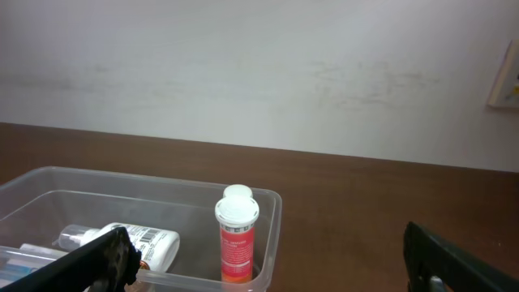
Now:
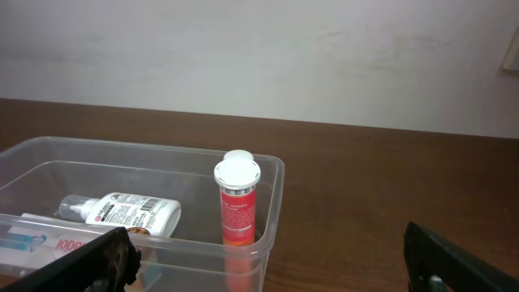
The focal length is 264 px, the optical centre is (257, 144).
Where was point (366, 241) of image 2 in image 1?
[362, 276]
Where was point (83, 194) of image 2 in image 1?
[83, 224]
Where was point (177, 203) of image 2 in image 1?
[176, 234]
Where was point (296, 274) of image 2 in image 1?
out of view
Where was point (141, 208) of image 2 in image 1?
[140, 240]
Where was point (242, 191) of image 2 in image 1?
[242, 228]
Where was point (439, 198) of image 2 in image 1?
[434, 232]
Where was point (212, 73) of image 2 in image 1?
[213, 104]
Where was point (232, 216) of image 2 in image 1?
[231, 253]
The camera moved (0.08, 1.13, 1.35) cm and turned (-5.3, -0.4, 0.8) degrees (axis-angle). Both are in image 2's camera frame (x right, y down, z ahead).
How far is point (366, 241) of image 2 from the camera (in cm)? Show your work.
Match in image 1: (362, 276)
Lens distortion: small
Corrected for the turn = (362, 276) rotated by (5.3, 0.4, -0.8) degrees = (361, 246)
Parallax in x = 361 − 366 = -5 px, too small to triangulate
Depth by eye ≈ 31.3 cm
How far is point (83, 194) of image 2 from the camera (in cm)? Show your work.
Match in image 1: (83, 224)
Lens distortion: small
Corrected for the turn = (83, 224) rotated by (5.3, 0.4, -0.8) degrees = (91, 200)
Parallax in x = 91 − 83 = 8 px, too small to triangulate
Depth by eye ≈ 36.9 cm
